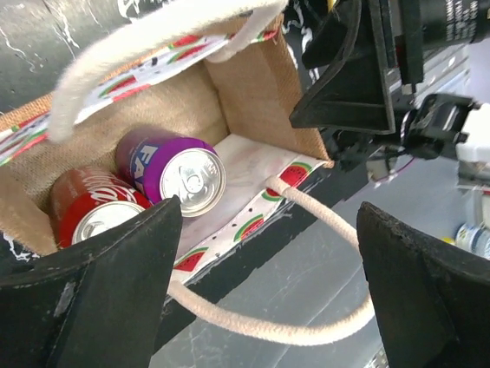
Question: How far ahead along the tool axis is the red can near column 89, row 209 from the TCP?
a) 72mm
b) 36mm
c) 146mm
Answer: b

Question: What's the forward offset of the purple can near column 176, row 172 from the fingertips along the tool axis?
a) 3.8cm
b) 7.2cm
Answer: b

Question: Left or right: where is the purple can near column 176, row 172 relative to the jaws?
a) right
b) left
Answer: b

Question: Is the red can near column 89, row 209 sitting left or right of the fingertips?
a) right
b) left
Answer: b

